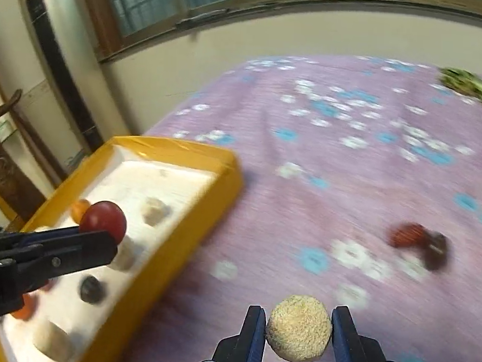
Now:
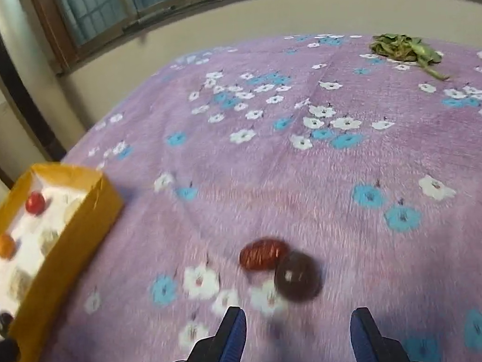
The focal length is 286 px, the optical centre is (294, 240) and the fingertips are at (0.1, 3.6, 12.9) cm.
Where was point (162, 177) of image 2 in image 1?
[288, 165]
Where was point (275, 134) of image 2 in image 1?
[383, 145]
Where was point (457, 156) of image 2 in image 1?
out of view
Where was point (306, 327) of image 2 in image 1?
[444, 290]
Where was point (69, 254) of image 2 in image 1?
[195, 225]
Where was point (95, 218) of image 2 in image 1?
[226, 192]
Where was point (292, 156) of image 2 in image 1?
[405, 165]
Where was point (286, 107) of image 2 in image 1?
[383, 123]
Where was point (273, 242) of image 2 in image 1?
[418, 225]
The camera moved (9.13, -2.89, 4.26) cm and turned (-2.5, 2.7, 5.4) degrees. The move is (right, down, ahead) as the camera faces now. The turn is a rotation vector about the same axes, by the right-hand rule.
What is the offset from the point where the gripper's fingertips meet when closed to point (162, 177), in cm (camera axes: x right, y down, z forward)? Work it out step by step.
Same point in image 1: (288, 165)
Lens distortion: too large to triangulate
Estimated depth ≈ 23.6 cm
Right of the camera ≈ -12.0 cm
Down from the camera ≈ -5.7 cm
From the fingertips = (right, down, depth) - fingertips = (-12.0, -5.7, 23.6) - (0.1, 3.6, 12.9) = (-12.1, -9.3, 10.7) cm
Is that point where the fingertips would close? no
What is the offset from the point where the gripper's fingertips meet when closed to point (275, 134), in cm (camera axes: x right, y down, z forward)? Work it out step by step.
Same point in image 1: (383, 145)
Lens distortion: too large to triangulate
Estimated depth ≈ 25.0 cm
Right of the camera ≈ -1.8 cm
Down from the camera ≈ -9.7 cm
From the fingertips = (right, down, depth) - fingertips = (-1.8, -9.7, 25.0) - (0.1, 3.6, 12.9) = (-1.9, -13.3, 12.1) cm
Is that point where the fingertips would close? no
